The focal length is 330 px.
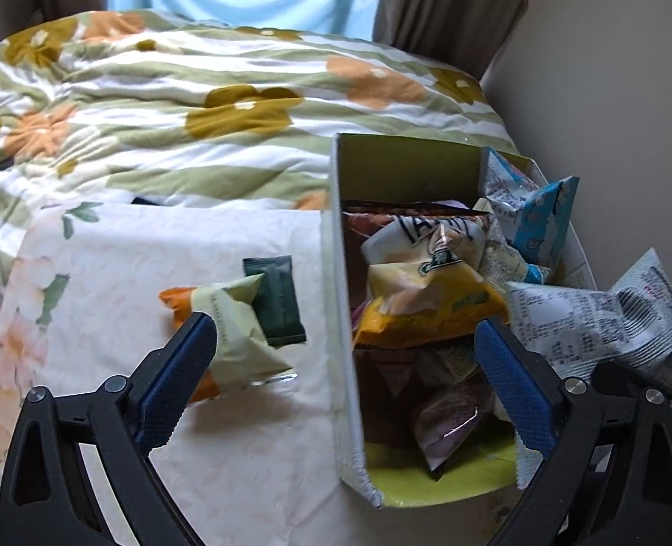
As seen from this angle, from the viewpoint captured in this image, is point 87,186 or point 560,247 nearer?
point 560,247

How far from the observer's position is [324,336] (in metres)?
0.322

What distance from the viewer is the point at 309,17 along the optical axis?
1.085 meters

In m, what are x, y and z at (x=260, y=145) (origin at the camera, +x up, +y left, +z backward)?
(0.266, 0.162, -0.640)

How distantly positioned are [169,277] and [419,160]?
289 mm

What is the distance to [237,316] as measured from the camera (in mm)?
257

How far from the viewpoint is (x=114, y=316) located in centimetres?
27.8

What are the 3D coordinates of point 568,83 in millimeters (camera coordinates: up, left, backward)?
(590, -763, -722)

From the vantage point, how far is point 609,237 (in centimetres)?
64.3

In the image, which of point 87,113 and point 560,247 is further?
point 87,113

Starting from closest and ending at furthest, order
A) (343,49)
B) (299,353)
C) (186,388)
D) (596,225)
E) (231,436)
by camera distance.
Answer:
1. (186,388)
2. (231,436)
3. (299,353)
4. (596,225)
5. (343,49)

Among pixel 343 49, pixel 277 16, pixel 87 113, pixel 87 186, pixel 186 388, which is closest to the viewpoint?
pixel 186 388

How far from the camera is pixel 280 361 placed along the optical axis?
0.267m

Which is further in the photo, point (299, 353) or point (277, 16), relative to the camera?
point (277, 16)

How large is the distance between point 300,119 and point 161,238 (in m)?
0.511

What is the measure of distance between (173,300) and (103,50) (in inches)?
39.35

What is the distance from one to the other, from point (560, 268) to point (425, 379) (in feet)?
0.632

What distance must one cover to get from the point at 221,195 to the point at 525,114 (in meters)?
1.093

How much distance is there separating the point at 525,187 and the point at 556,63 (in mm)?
947

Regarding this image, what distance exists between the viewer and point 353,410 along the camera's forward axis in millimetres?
176

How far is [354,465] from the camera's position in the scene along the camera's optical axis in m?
0.163

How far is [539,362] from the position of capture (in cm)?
8.1

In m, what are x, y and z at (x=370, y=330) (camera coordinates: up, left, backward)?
(-0.034, -0.020, -0.193)
